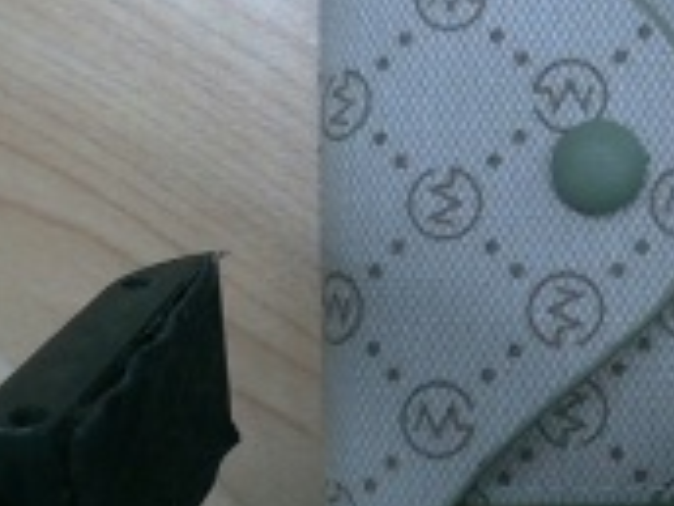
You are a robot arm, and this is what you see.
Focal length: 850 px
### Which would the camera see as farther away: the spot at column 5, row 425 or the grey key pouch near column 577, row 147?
the grey key pouch near column 577, row 147

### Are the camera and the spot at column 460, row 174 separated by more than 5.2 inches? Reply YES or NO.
NO

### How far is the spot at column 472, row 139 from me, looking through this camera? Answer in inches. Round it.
4 inches

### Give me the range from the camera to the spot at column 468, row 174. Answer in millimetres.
95 millimetres

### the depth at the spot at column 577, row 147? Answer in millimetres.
91 millimetres

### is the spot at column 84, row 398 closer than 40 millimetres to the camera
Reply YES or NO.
NO

